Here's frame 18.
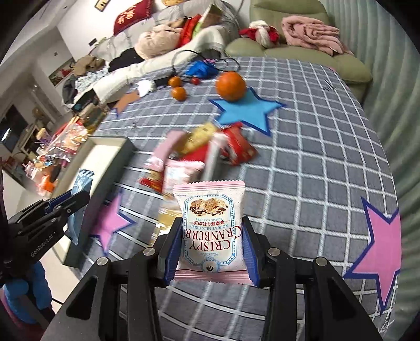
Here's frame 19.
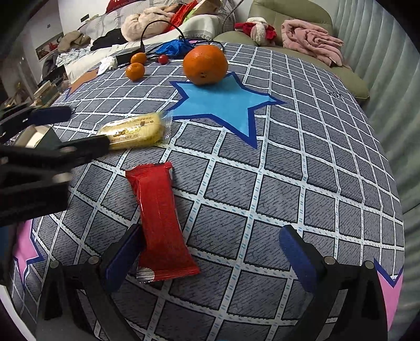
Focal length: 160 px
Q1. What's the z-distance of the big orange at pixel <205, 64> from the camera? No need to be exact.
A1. ~17 cm

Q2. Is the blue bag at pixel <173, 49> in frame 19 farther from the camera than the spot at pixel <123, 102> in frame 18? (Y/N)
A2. N

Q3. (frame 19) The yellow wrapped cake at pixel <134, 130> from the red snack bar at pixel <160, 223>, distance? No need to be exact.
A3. ~10 cm

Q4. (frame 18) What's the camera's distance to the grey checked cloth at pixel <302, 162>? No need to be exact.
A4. ~22 cm

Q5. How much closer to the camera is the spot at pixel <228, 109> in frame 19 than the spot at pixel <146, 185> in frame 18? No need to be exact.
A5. 5 cm

